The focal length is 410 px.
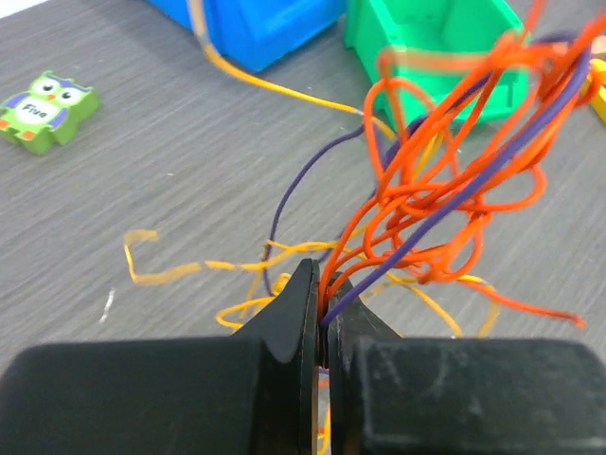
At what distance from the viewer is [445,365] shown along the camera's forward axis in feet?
0.107

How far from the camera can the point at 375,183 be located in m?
0.343

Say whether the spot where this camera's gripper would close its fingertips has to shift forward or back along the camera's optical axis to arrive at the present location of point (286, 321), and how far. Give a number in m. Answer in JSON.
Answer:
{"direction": "back", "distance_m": 0.057}

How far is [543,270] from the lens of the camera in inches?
12.07

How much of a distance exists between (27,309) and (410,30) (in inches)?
17.07

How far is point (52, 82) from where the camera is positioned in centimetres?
36.2

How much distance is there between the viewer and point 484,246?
12.43 inches

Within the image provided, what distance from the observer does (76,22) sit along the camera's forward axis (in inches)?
16.94

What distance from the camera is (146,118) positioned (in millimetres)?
370

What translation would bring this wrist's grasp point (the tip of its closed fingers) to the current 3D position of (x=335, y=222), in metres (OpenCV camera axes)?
(0.018, -0.023, 0.175)

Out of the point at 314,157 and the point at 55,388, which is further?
the point at 314,157

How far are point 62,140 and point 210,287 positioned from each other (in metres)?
0.181

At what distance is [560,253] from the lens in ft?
1.031

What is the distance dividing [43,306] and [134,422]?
30.5 cm

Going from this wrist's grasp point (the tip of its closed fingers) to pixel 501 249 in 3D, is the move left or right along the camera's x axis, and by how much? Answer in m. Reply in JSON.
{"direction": "right", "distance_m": 0.151}

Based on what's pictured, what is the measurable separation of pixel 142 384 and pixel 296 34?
396mm

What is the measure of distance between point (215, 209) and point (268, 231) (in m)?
0.046

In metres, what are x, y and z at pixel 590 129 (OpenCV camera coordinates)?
(0.285, -0.097, 0.382)

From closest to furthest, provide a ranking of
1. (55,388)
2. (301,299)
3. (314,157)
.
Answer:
(55,388) → (301,299) → (314,157)

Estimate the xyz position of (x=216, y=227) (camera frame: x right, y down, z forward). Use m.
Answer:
(-0.065, 0.000, 0.319)

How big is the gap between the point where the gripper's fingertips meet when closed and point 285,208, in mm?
185

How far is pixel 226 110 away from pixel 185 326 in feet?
0.649

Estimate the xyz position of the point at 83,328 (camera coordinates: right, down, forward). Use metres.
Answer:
(-0.144, 0.067, 0.280)

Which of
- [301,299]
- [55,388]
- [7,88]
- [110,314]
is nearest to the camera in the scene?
[55,388]

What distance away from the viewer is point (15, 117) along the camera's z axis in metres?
0.342

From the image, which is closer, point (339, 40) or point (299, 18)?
point (299, 18)
